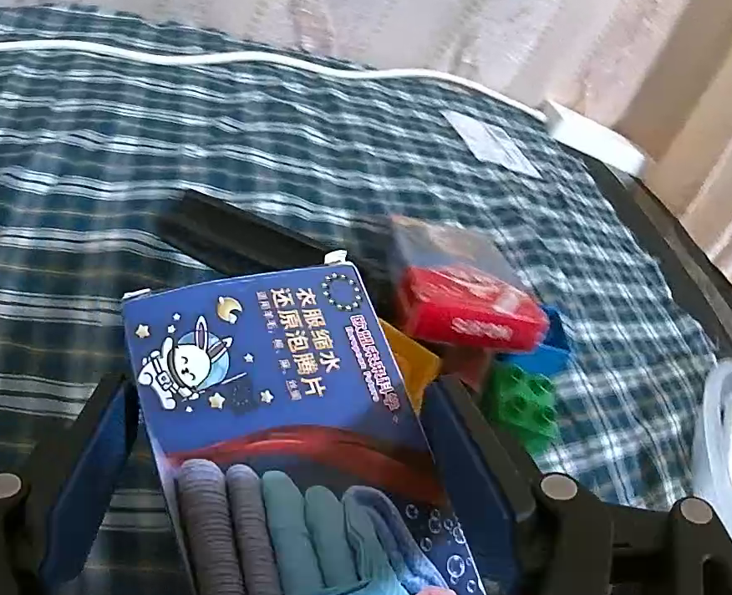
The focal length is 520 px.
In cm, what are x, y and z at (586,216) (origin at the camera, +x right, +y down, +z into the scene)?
(19.6, -6.6, 41.8)

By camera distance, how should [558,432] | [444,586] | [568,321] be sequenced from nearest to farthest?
[444,586]
[558,432]
[568,321]

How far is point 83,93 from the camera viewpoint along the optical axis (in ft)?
0.850

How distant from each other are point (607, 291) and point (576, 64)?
30.1 cm

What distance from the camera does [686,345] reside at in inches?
13.66

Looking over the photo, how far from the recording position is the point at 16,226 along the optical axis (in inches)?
7.12

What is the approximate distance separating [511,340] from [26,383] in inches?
7.26

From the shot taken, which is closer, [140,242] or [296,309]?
[296,309]

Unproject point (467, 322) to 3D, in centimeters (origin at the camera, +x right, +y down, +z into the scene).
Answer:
(4.0, 1.0, 19.9)

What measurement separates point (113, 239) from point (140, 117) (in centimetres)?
10.5

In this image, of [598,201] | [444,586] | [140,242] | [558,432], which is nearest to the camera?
[444,586]

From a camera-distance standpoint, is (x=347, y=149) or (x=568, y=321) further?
(x=347, y=149)

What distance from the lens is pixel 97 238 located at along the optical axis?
0.196m

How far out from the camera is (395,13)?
1.337 feet

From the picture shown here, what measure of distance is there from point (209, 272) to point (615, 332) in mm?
258

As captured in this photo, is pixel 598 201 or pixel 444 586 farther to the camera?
pixel 598 201

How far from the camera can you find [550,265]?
12.70 inches

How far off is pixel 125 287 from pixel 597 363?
25.6 cm

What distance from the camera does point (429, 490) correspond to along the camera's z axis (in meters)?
0.108

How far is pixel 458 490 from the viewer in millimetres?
97

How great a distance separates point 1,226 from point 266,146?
0.526 feet

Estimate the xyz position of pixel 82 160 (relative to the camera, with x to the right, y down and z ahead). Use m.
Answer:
(-0.142, -0.068, 0.223)

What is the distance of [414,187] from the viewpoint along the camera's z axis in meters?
0.321
